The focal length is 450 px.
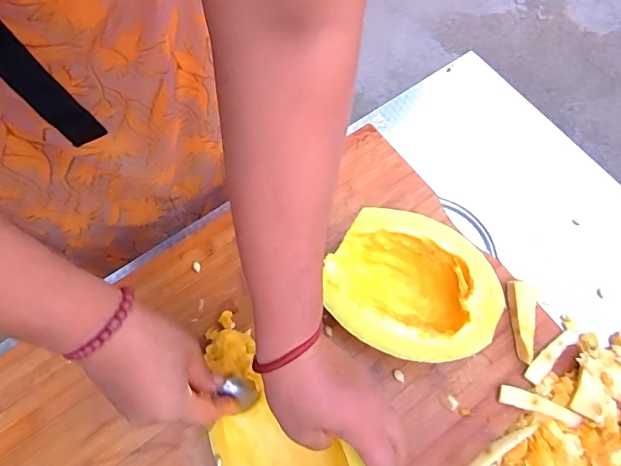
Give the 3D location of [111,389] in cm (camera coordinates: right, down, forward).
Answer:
(-14.3, 11.3, 32.6)

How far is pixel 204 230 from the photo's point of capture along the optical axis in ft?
1.734

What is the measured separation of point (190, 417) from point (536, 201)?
48.4 cm

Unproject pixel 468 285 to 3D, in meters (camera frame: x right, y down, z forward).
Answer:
(0.155, 0.051, 0.433)

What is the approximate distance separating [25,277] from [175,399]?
0.440 feet

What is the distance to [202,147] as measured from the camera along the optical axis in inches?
24.66

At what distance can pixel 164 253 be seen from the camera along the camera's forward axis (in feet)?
1.713

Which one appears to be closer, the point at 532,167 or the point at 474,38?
the point at 532,167

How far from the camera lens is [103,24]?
0.373 m

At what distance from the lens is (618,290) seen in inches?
20.17

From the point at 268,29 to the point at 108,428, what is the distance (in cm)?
41.4

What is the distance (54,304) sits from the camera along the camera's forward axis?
0.289 m

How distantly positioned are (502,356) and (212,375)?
11.81 inches

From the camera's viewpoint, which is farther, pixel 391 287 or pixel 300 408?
pixel 391 287

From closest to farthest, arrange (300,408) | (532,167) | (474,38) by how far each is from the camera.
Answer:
(300,408) < (532,167) < (474,38)

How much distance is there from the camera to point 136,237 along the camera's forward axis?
699mm

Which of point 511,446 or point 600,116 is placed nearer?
point 511,446

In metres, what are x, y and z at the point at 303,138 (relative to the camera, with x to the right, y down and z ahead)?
(-0.004, -0.055, 0.261)

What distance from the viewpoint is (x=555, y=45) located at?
1353mm

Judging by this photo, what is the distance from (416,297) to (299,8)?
331 millimetres

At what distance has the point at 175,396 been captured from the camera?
0.335 m

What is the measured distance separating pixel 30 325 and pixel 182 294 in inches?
8.58

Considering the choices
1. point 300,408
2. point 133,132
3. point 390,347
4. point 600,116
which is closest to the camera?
point 300,408
